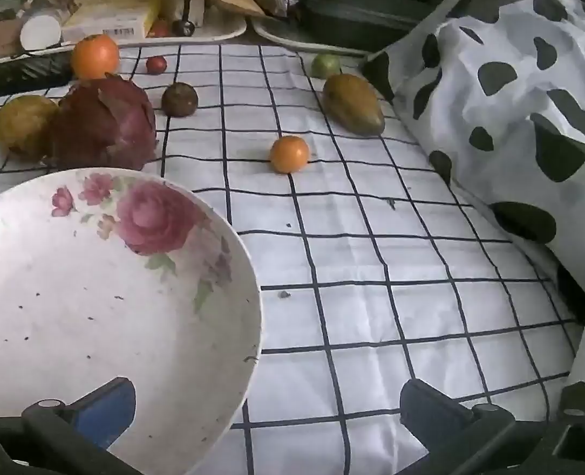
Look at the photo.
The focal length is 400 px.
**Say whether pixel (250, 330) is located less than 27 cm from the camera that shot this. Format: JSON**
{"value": true}

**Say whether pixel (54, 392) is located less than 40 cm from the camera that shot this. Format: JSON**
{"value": true}

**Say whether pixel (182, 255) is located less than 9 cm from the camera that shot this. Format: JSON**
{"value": false}

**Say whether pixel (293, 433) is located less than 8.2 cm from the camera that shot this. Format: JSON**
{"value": false}

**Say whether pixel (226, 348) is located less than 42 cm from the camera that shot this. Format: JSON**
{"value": true}

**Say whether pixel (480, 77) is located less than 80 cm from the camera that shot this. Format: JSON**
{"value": true}

